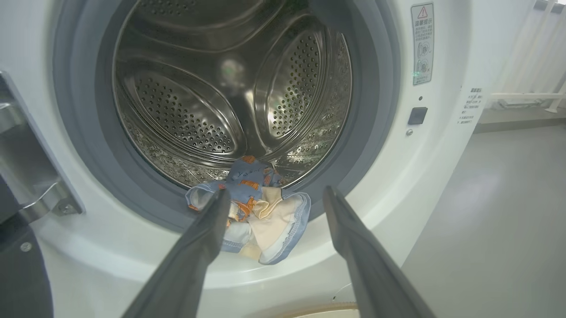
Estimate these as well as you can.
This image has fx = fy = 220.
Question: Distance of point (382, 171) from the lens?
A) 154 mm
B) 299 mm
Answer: B

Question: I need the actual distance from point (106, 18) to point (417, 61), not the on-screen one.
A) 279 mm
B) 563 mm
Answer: A

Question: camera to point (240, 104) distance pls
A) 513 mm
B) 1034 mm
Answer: A

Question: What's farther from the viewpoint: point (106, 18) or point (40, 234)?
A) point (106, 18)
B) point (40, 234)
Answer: B

